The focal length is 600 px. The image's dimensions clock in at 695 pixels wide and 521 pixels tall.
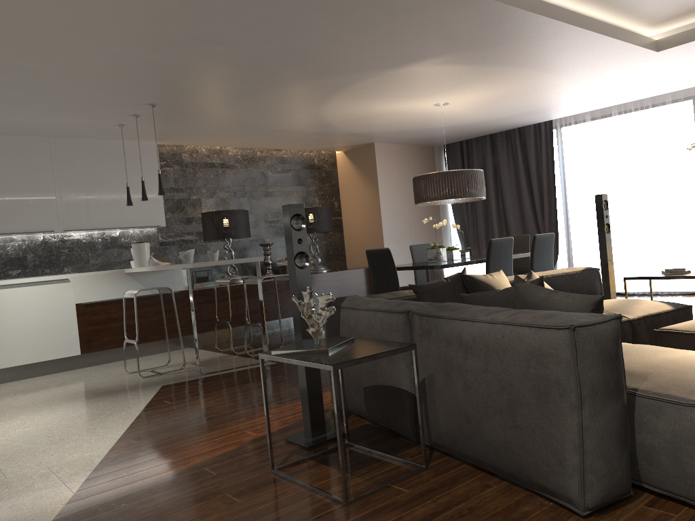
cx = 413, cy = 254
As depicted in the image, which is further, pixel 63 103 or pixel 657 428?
pixel 63 103

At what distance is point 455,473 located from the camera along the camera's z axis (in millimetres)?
2576

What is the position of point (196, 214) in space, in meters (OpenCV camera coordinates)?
(-2.85, -0.53, 7.86)

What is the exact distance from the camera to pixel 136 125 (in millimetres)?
6319

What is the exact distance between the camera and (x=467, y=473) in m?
2.56

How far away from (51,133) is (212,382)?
3.48 metres

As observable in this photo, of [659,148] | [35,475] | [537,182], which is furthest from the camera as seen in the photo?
[537,182]

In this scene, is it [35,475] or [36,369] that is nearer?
[35,475]

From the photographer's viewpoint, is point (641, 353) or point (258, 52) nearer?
point (641, 353)

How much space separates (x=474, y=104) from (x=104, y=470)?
5.24m

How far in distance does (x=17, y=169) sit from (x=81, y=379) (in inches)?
93.8

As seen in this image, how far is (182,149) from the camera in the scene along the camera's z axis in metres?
7.78

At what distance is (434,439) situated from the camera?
2.80m

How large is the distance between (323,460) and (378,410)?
0.45 metres

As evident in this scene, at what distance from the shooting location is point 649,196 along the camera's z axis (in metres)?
7.91

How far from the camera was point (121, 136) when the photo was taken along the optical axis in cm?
678

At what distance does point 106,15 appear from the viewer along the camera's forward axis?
351 centimetres

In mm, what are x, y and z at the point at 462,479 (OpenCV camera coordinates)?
(206, 944, 2506)

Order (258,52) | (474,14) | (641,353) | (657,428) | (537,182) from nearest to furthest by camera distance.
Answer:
(657,428) → (641,353) → (474,14) → (258,52) → (537,182)

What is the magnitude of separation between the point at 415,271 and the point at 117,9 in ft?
15.3

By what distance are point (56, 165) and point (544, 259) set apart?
5.35 meters

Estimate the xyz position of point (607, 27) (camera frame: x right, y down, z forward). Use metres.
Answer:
(1.56, -1.82, 4.78)

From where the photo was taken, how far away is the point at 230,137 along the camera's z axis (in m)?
7.38
